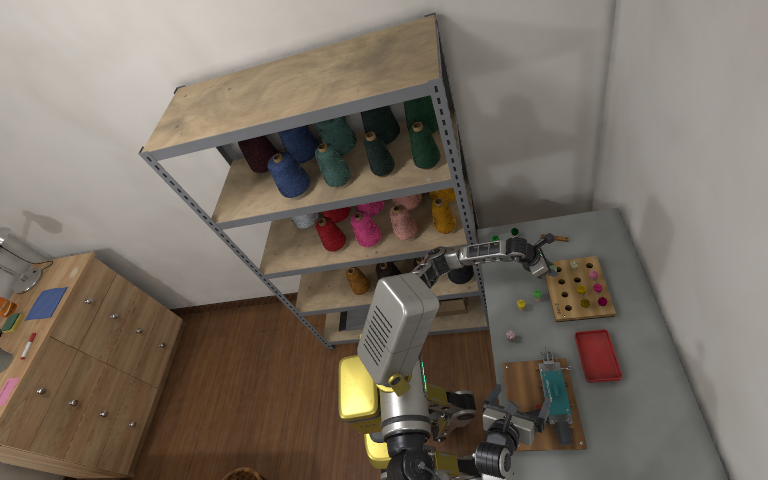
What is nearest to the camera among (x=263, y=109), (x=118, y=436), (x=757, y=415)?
(x=757, y=415)

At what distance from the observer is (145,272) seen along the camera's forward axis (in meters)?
2.701

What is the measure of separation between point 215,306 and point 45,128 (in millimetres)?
1539

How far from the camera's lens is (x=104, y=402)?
92.04 inches

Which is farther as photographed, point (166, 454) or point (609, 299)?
point (166, 454)

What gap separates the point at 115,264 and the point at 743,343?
9.805ft

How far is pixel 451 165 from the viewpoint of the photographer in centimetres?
138.0

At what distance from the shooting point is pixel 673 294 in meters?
1.255

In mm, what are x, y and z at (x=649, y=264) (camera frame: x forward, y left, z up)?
(1416, -884, -82)

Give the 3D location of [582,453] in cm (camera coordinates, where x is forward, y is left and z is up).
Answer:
(119.9, -56.0, -60.2)

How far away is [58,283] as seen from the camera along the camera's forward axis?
2311 mm

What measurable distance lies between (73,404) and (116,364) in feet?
1.056

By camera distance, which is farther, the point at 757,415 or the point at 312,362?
the point at 312,362

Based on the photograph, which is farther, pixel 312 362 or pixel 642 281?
pixel 312 362

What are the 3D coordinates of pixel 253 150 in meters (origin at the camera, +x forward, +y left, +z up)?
(1.666, 0.511, 0.351)

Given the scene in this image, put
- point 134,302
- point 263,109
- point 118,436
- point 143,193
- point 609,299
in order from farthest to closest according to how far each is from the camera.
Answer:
point 134,302 > point 118,436 > point 143,193 > point 609,299 > point 263,109

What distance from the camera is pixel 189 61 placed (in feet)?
5.083

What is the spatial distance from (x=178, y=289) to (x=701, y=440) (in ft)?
9.258

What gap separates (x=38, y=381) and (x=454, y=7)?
244.8cm

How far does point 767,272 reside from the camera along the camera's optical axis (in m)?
0.797

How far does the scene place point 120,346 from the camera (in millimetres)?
2486

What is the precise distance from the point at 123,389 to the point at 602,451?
2.487 metres

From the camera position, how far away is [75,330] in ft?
7.360
